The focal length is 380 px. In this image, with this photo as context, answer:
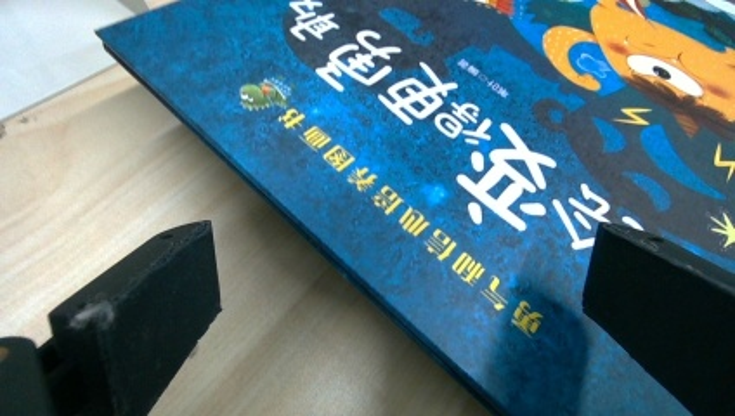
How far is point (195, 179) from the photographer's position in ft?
0.465

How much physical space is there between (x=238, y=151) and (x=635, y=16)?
0.714ft

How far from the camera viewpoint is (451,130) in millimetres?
123

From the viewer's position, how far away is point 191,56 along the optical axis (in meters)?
0.123

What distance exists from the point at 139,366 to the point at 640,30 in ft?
0.813

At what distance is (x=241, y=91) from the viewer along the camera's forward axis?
0.381 ft

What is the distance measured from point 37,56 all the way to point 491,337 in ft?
0.647

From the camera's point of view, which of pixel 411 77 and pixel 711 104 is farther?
pixel 711 104

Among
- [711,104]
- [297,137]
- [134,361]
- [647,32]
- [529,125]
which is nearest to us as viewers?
[134,361]

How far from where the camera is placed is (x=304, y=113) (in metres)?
0.114

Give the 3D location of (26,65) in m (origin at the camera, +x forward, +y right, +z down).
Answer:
(0.148, -0.135, -0.057)

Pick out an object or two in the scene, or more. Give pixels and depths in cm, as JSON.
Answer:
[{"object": "blue book", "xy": [451, 130], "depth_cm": 12.3}]

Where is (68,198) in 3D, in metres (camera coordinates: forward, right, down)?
(0.127, -0.102, -0.003)

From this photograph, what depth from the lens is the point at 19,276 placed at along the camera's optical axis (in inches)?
4.44

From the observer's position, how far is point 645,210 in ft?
0.383

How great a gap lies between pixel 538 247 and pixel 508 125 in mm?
49

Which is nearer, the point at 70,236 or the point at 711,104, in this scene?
the point at 70,236

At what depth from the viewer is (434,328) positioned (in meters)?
0.085
